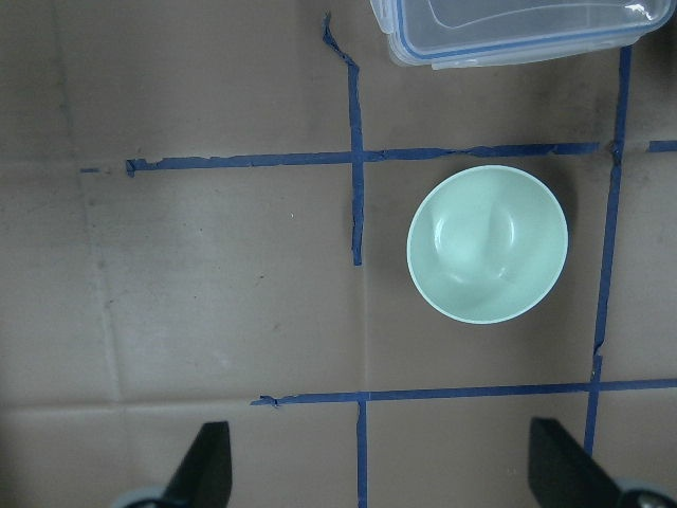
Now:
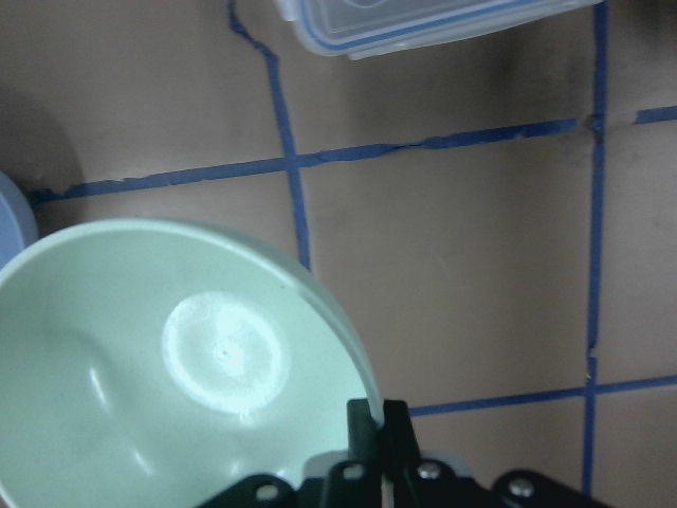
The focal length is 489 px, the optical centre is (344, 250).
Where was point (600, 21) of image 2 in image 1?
[624, 64]
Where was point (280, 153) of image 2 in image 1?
[349, 148]
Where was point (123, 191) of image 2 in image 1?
[209, 167]
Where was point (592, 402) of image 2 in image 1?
[596, 397]
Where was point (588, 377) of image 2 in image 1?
[593, 373]
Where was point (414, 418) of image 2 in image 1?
[434, 399]
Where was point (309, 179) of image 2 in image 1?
[370, 172]
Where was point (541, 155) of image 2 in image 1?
[568, 170]
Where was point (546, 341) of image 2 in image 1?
[560, 336]
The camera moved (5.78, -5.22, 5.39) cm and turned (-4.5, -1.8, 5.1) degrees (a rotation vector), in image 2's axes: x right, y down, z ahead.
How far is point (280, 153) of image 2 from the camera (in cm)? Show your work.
Same point in image 1: (349, 148)
Lens distortion: small
Corrected for the turn = (349, 148) rotated by (4.5, 1.8, -5.1) degrees = (354, 106)
Disparity in x = 354 - 280 = 74 px
Pixels from centre = 354 - 344 = 10 px
Depth = (focal length × move right - pixels from centre × move ahead) / disparity = (489 × 5.78 - 10 × 5.39) / 74 = (2826.42 - 53.9) / 74 = 2772.52 / 74 = 37.5 cm
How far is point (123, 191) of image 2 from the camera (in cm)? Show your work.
Same point in image 1: (209, 167)
Lens distortion: small
Corrected for the turn = (209, 167) rotated by (4.5, 1.8, -5.1) degrees = (215, 140)
Disparity in x = 215 - 123 = 92 px
Pixels from centre = 215 - 344 = -129 px
Depth = (focal length × move right - pixels from centre × move ahead) / disparity = (489 × 5.78 - (-129) × 5.39) / 92 = (2826.42 - (-695.31)) / 92 = 3521.73 / 92 = 38.3 cm
